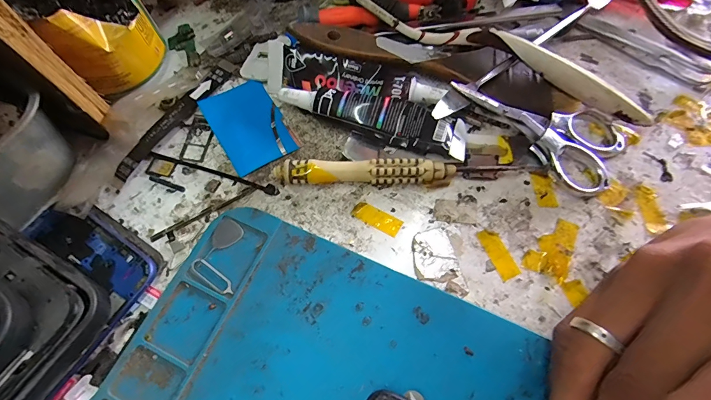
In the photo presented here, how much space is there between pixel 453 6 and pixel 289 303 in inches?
8.11

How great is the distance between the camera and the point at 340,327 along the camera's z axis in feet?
0.532

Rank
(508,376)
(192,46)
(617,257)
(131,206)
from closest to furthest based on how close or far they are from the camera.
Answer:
(508,376)
(617,257)
(131,206)
(192,46)

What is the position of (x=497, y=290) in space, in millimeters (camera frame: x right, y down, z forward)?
(67, 42, 167)

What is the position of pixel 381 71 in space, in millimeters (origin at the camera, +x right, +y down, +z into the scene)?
(15, -75, 208)

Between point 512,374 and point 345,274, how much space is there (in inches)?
3.29

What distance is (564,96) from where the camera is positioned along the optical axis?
201 mm

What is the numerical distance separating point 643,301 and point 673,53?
0.175 m

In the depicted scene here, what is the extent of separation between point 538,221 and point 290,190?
130 millimetres

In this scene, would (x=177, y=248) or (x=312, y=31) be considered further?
(x=312, y=31)

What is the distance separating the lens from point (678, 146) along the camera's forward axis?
195mm

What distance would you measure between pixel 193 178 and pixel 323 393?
0.429 feet

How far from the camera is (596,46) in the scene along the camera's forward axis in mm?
227

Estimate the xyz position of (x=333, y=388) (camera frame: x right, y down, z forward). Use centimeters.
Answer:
(-0.9, 8.1, 15.2)

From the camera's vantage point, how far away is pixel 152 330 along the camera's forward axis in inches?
6.45

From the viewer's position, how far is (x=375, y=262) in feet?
0.574

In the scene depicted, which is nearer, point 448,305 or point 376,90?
point 448,305

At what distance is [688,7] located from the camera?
0.235 m

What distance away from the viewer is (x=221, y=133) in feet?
0.680

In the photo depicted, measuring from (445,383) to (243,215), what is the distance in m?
0.124

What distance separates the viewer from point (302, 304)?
16.7cm

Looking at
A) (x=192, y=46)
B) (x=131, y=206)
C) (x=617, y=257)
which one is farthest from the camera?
(x=192, y=46)

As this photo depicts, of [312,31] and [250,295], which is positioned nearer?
[250,295]
